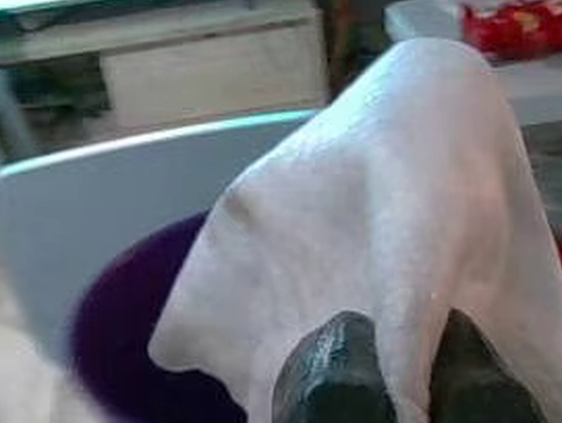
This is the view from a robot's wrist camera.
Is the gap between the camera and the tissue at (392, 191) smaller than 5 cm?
no
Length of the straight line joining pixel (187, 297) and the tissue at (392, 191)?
5.3 cm
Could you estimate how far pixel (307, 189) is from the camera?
11.5 cm
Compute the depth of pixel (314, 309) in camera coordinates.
11.7 cm
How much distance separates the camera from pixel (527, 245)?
11.8 cm
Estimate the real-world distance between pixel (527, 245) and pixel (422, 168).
2.9 cm
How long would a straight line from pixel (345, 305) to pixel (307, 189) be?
1.7 cm
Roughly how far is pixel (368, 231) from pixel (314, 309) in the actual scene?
2.3 cm
